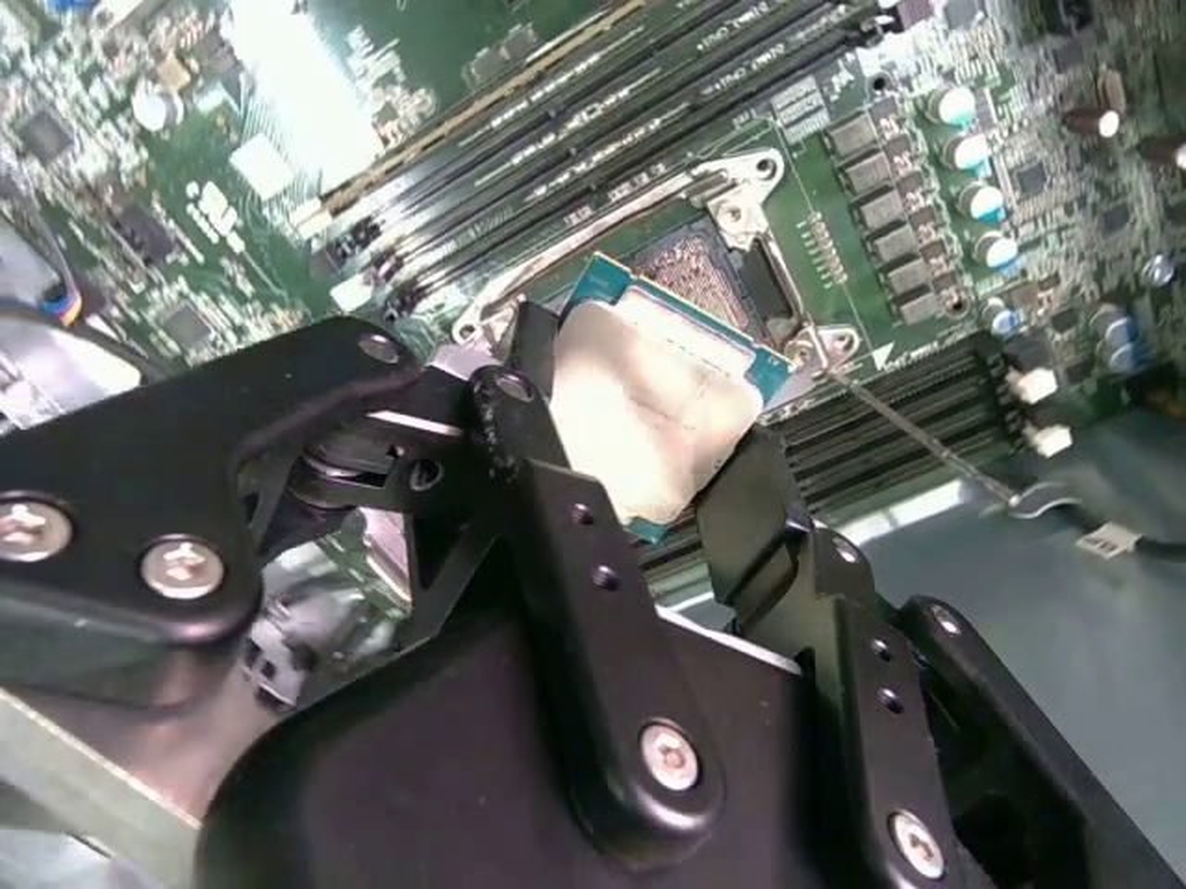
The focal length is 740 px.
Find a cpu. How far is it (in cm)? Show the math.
Pixel: (658, 399)
Edge pixels: (560, 320), (725, 458)
Size in the image = √((725 - 560)² + (458 - 320)²) = 215 px
True size ≈ 4.5 cm
Depth = focal length × true size / size in the image = 740 × 4.5 / 215 = 15.5 cm
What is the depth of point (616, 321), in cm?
13.8
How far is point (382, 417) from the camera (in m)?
0.103
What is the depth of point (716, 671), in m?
0.087
